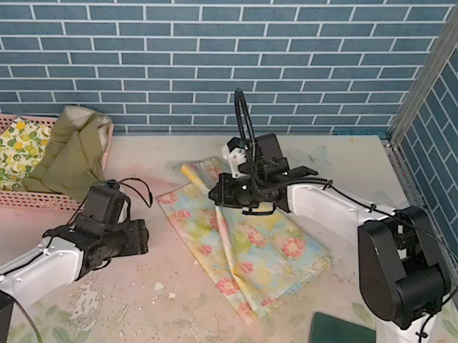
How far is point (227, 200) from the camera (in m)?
0.90
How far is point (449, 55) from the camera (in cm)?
105.0
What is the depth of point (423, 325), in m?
0.58
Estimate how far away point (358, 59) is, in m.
1.10
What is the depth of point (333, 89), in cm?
116.2
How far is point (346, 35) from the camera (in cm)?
104.3
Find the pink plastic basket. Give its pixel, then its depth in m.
(38, 161), 1.147 m
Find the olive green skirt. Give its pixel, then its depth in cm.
(73, 161), 107.5 cm
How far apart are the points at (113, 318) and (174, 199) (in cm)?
32.9
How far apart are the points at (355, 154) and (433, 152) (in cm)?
18.6
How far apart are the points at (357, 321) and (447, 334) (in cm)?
18.0
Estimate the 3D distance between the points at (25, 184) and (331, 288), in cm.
71.9
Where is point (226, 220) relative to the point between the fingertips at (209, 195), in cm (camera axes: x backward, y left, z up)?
-0.6, -3.9, -5.8
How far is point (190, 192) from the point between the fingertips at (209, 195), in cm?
11.4
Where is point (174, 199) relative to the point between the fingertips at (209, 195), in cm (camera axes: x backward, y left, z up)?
-10.0, 7.7, -1.5
